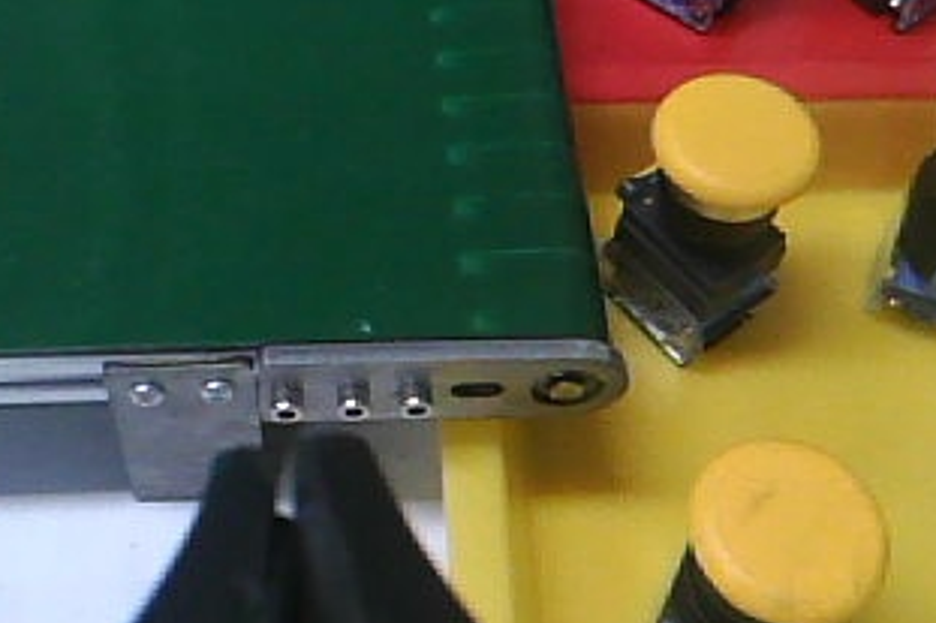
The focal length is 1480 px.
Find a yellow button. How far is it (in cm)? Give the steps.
Pixel: (790, 534)
Edge pixels: (724, 595), (848, 471)
Apparent size = √((848 − 724)² + (595 − 471)²) = 175 px
Physical size ≈ 3.6 cm
Depth = focal length × physical size / apparent size = 1480 × 3.6 / 175 = 30.4 cm
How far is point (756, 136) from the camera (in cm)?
34.1
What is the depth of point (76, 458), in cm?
38.1
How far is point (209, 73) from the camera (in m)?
0.364
